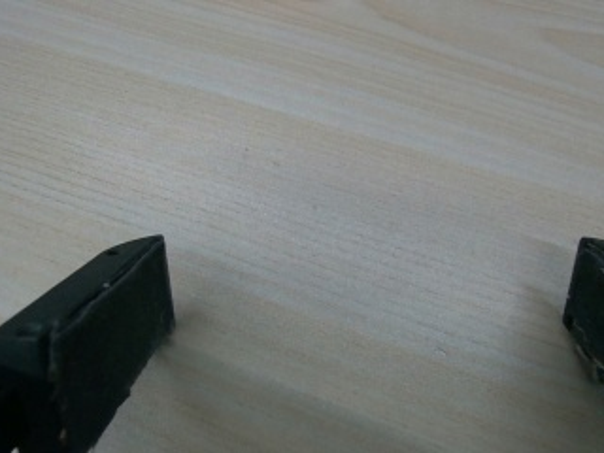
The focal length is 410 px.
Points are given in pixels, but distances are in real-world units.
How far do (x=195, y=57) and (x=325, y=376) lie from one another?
11.3cm

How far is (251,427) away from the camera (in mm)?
90

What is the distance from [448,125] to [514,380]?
7.5 cm

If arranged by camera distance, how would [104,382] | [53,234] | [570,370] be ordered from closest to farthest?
1. [104,382]
2. [570,370]
3. [53,234]

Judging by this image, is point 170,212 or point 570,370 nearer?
point 570,370

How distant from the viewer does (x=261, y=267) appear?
0.107 m

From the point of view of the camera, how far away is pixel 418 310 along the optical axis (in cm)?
9.9

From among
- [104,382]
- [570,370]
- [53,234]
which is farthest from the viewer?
[53,234]

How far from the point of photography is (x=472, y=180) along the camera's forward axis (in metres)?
0.114

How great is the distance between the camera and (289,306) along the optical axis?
3.99 inches

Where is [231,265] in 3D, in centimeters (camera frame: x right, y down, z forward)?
(-1.8, 1.0, 10.7)

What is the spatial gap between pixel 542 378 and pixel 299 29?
0.133 metres

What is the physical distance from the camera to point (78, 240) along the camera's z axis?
0.113m

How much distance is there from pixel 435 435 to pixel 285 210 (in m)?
0.065

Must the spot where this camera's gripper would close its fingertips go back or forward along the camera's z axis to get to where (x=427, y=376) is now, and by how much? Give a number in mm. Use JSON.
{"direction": "back", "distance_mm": 20}

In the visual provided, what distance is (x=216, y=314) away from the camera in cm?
10.2

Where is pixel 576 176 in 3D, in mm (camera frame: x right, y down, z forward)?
(80, -15, 113)

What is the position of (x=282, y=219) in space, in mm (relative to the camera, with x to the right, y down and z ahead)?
(-5, -2, 113)

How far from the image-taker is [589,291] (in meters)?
0.075

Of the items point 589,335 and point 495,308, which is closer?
point 589,335

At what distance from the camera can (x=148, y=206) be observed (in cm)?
11.7

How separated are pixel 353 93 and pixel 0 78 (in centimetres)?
11.8

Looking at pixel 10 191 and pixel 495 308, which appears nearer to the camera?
pixel 495 308

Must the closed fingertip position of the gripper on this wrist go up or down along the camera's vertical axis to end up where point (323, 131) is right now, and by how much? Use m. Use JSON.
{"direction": "up", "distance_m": 0.036}

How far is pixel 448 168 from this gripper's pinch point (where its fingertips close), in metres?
0.035

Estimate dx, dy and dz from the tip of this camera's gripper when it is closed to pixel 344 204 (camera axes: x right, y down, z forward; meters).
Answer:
(-0.005, -0.012, 0.002)

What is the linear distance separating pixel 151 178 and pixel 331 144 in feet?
0.174
